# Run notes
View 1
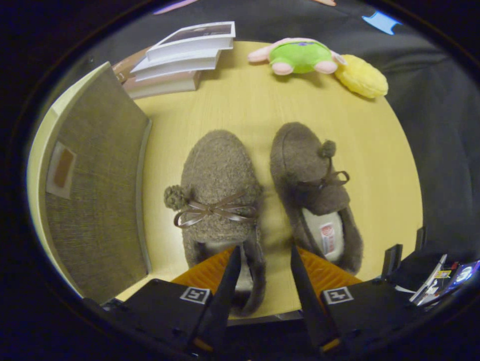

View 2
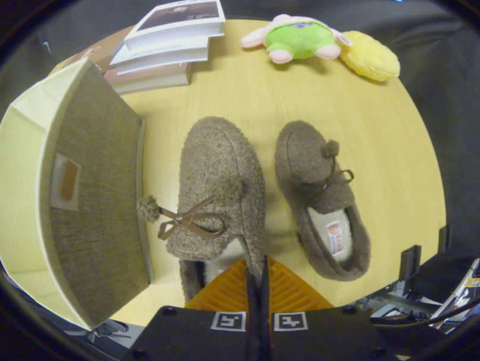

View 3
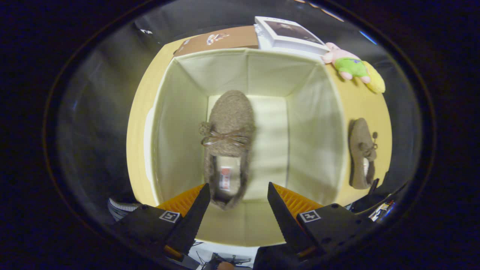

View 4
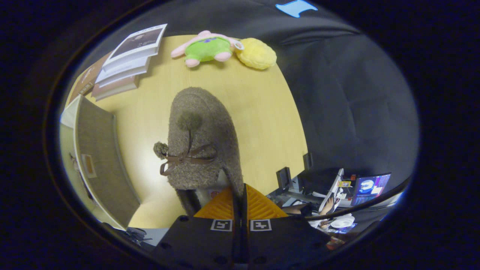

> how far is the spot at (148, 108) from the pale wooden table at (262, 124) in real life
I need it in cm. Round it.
35 cm.
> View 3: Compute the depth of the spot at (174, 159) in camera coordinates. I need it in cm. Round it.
14 cm.
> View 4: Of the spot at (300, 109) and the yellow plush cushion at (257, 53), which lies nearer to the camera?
The yellow plush cushion at (257, 53).
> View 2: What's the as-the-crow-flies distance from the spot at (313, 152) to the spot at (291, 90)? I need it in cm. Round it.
19 cm.
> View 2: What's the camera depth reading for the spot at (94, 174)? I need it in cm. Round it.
14 cm.
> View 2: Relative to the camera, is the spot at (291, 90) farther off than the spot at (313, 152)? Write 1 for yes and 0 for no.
1
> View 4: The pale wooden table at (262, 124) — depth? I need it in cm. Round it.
40 cm.
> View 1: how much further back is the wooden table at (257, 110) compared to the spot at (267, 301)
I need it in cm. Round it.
8 cm.
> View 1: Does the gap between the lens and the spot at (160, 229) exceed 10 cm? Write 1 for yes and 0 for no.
1
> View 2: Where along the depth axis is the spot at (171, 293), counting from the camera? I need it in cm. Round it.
22 cm.
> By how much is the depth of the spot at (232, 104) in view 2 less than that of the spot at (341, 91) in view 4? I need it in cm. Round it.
26 cm.
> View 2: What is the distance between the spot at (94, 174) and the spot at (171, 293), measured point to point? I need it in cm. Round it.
21 cm.
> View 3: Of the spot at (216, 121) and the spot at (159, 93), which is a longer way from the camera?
The spot at (216, 121).
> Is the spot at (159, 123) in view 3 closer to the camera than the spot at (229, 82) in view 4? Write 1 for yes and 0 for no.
1
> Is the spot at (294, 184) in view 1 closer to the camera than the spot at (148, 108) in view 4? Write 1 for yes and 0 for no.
1
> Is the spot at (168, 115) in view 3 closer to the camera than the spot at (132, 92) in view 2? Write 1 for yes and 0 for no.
1
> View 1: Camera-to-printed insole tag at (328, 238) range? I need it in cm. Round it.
15 cm.
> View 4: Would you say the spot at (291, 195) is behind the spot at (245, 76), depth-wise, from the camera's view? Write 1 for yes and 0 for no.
1
